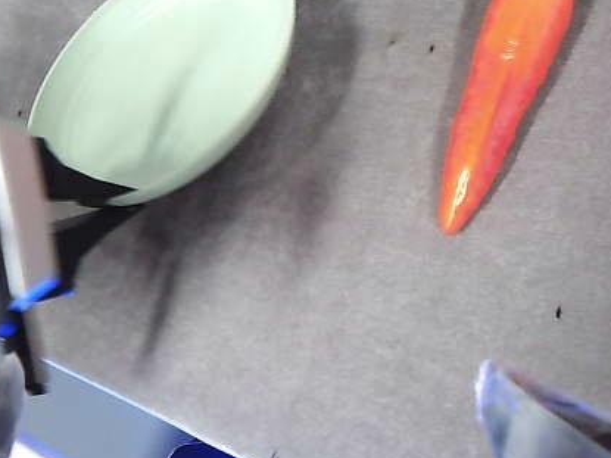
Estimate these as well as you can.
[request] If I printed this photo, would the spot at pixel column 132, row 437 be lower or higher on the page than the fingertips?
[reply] lower
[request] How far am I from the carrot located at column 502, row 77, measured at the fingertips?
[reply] about 25.7 cm
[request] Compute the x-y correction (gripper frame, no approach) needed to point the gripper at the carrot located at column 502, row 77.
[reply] 12.3 cm right / 3.3 cm up
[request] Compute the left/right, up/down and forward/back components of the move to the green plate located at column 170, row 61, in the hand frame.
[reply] 5.7 cm left / 3.0 cm up / 34.5 cm forward
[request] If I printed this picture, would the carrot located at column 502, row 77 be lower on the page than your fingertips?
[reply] no
